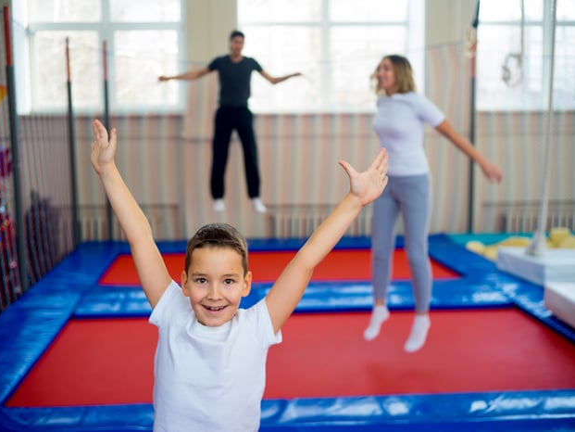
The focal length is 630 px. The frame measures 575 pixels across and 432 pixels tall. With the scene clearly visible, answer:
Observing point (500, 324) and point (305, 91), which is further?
point (305, 91)

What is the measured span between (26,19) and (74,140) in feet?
4.06

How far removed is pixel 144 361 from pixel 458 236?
3.46 m

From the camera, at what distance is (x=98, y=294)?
138 inches

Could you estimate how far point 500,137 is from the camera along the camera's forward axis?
5.52m

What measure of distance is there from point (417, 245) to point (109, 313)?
1.60 m

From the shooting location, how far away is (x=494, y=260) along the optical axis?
4.44 m

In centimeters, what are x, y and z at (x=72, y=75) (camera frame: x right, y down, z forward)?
(-176, -115, 510)

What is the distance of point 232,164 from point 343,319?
2.49 metres

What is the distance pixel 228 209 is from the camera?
540 cm

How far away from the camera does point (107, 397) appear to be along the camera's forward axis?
7.23ft

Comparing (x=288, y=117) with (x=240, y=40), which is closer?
(x=240, y=40)

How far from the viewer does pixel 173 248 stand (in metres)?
4.97

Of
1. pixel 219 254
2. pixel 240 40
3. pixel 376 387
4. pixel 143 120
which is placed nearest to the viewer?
pixel 219 254

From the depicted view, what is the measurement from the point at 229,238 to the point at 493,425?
4.03 ft

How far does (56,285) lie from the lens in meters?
3.68

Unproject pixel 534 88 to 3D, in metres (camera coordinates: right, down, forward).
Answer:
(2.13, -1.10, 5.45)

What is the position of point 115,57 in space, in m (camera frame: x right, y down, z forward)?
(-1.41, -1.30, 5.13)

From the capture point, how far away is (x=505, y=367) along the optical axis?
2486mm

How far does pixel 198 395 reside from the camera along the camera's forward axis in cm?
103

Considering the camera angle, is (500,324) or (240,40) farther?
(240,40)

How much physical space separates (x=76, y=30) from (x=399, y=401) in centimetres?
453

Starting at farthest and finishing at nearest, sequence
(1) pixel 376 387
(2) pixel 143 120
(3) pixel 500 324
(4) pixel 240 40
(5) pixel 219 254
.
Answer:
(2) pixel 143 120 > (4) pixel 240 40 > (3) pixel 500 324 > (1) pixel 376 387 > (5) pixel 219 254
